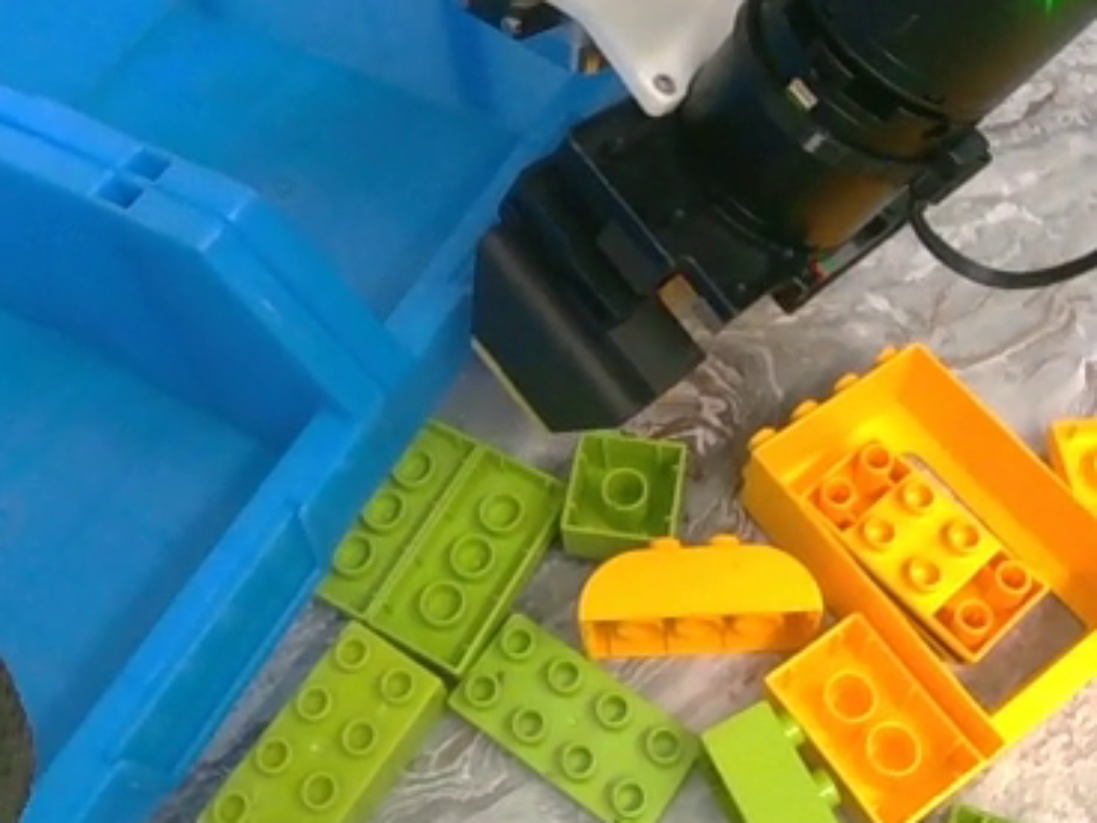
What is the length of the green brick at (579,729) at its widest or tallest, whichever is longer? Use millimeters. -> 64 mm
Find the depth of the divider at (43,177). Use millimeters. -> 304 mm
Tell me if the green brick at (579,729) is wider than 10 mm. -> yes
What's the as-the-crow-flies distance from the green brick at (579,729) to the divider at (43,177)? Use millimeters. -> 202 mm
